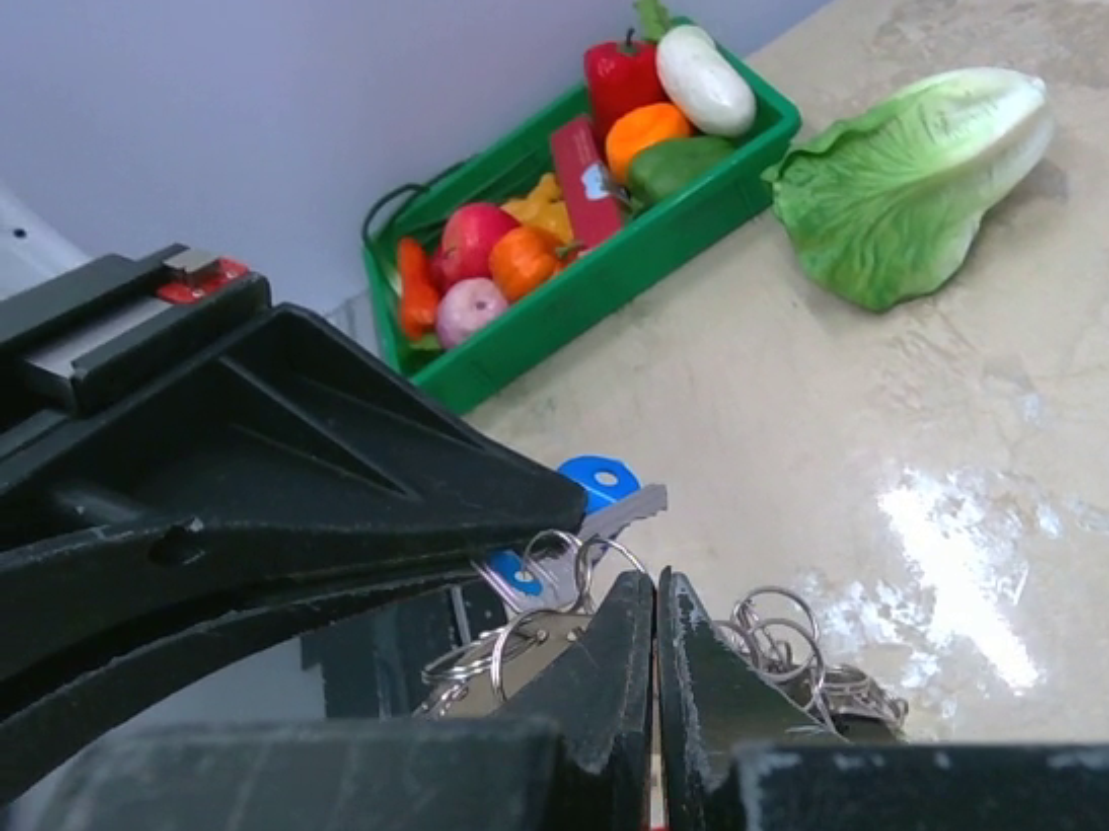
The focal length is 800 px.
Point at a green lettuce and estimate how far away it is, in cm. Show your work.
Position in the image: (884, 199)
Opposite edges: (796, 252), (1051, 121)
Apparent size = √((1051 − 796)² + (252 − 121)²) = 287 px
Real size ≈ 17.0 cm
Distance from the camera = focal length × real size / apparent size = 800 × 17.0 / 287 = 47.4 cm
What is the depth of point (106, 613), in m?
0.129
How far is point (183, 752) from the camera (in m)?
0.033
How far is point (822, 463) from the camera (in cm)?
49.2
